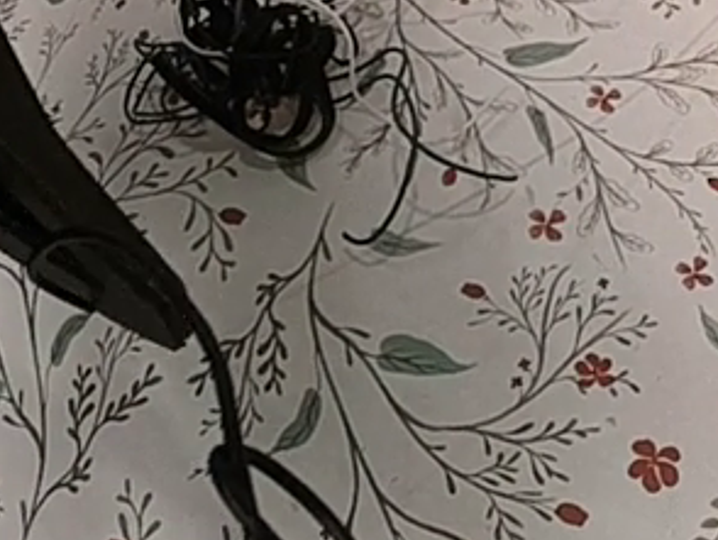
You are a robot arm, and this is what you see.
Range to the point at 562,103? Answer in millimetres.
Approx. 313 millimetres.
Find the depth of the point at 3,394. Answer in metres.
Approx. 0.303 metres.
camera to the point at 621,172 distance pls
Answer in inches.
Approx. 11.4 inches.
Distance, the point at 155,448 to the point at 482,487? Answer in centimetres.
Approx. 11.2 centimetres.
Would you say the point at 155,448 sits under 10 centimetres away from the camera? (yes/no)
No.
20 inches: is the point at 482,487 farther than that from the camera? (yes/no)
No.
